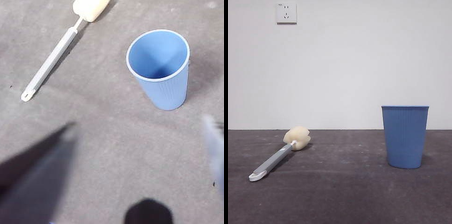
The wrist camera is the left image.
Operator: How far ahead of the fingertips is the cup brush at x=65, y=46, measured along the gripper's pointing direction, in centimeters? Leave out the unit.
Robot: 39.9
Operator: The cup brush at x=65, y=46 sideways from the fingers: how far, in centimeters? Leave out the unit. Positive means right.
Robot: -14.8
